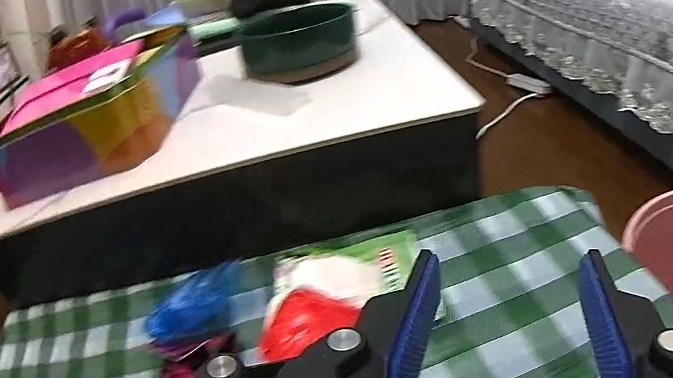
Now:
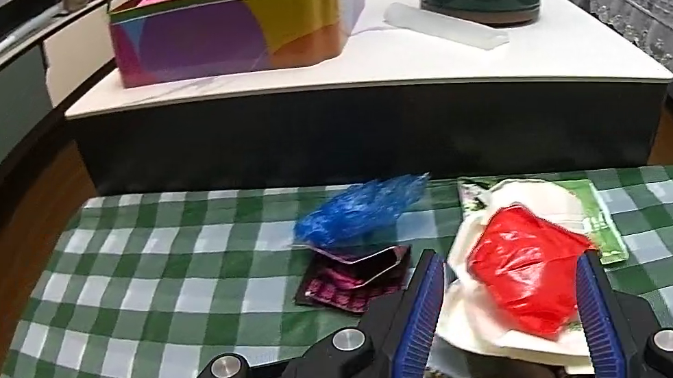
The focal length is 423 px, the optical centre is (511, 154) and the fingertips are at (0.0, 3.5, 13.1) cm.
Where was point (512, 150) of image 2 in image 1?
[337, 211]
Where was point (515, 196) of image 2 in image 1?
[304, 277]
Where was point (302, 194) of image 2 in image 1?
[155, 289]
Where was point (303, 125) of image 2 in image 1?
[139, 227]
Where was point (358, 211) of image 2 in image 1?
[182, 308]
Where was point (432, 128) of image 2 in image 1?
[258, 203]
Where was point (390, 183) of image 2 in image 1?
[208, 274]
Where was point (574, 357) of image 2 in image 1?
out of view
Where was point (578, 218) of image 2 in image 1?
[372, 287]
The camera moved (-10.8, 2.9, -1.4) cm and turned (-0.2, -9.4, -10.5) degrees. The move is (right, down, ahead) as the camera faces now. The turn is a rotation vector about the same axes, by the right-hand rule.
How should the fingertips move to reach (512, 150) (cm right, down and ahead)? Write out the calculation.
Same point in image 1: (337, 211)
Lens distortion: too large to triangulate
Estimated depth ≈ 36.2 cm
Right of the camera = (x − centre x) × depth / focal length = (512 − 511) × 36.2 / 423 = 0.1 cm
Down from the camera = (y − centre y) × depth / focal length = (150 − 154) × 36.2 / 423 = -0.3 cm
Offset = (right, down, depth) − fingertips = (0.1, -0.3, 36.2) − (0.0, 3.5, 13.1) = (0.1, -3.8, 23.1) cm
Would the fingertips close on that exact spot? no
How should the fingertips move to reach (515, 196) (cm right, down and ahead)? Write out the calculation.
Same point in image 1: (304, 277)
Lens distortion: too large to triangulate
Estimated depth ≈ 28.3 cm
Right of the camera = (x − centre x) × depth / focal length = (515 − 511) × 28.3 / 423 = 0.3 cm
Down from the camera = (y − centre y) × depth / focal length = (196 − 154) × 28.3 / 423 = 2.8 cm
Offset = (right, down, depth) − fingertips = (0.3, 2.8, 28.3) − (0.0, 3.5, 13.1) = (0.3, -0.7, 15.2) cm
Would the fingertips close on that exact spot? no
